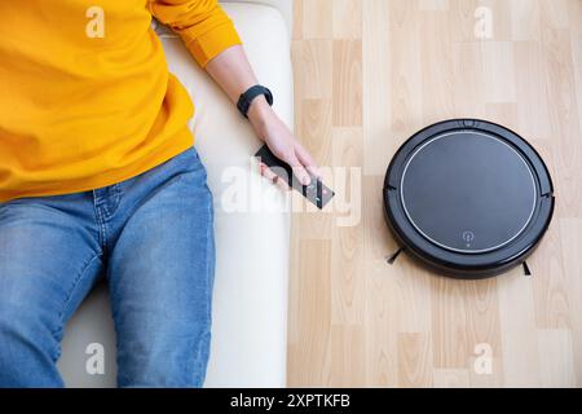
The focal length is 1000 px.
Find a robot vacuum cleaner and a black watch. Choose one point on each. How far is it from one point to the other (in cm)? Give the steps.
Robot vacuum cleaner: at (468, 198), depth ≈ 188.0 cm
Black watch: at (251, 97), depth ≈ 165.6 cm
Difference in the image plane ≈ 43.1 cm
Depth difference = 188.0 − 165.6 = 22.4 cm
Total distance = √(difference in the image plane² + depth difference²) = √(43.1² + 22.4²) = 48.6 cm
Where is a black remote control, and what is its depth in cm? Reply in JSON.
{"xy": [294, 183], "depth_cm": 168.6}
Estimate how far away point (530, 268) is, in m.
1.929
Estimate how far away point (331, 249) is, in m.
1.974
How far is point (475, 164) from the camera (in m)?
1.905
